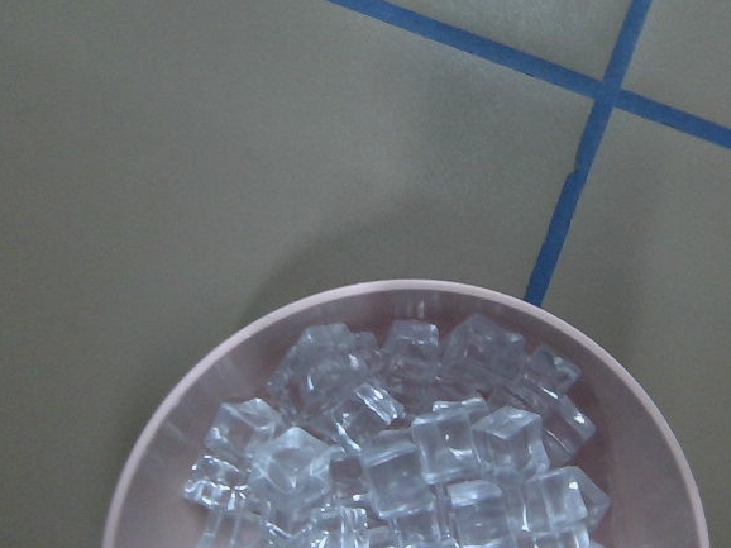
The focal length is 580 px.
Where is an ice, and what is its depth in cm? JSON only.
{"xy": [442, 434], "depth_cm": 23.1}
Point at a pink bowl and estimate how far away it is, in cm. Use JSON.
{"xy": [655, 525], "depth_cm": 21.7}
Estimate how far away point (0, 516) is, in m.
0.284
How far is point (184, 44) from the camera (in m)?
0.292
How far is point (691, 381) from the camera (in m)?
0.295
